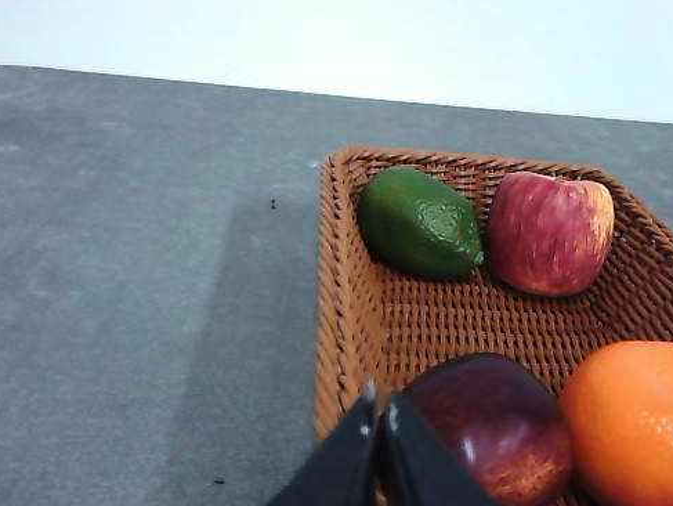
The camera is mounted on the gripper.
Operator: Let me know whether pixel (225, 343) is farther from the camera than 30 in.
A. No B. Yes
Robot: A
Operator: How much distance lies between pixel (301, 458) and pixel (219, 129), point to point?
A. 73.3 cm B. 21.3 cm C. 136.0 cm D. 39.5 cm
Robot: D
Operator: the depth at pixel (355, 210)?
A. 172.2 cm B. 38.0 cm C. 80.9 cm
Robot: B
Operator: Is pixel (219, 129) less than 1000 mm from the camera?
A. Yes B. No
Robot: A
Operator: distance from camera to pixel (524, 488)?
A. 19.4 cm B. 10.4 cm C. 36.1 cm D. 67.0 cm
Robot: A
